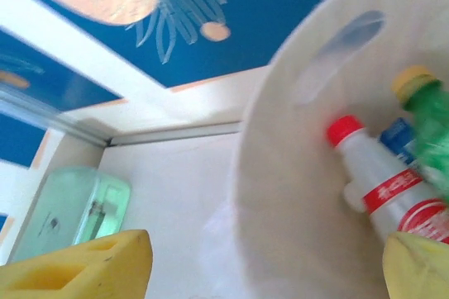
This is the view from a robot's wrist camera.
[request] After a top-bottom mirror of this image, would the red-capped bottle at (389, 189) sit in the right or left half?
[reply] right
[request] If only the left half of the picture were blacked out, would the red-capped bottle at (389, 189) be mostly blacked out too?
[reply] no
